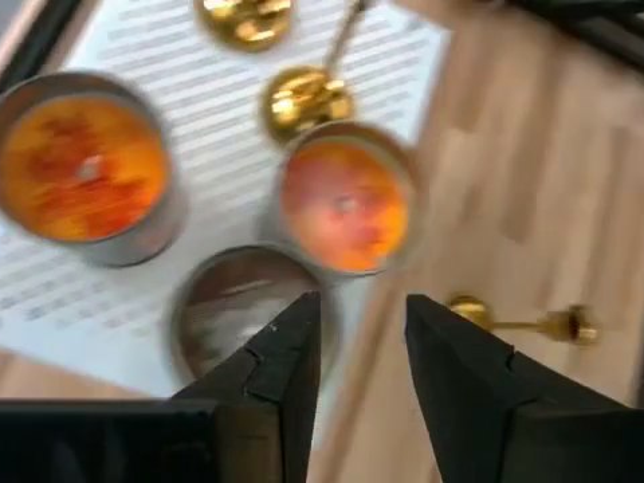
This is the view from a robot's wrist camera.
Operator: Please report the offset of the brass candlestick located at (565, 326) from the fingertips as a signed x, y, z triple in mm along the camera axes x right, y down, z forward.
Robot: [169, 42, 213]
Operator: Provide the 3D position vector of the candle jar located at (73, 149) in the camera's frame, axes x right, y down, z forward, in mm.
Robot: [-111, -42, 190]
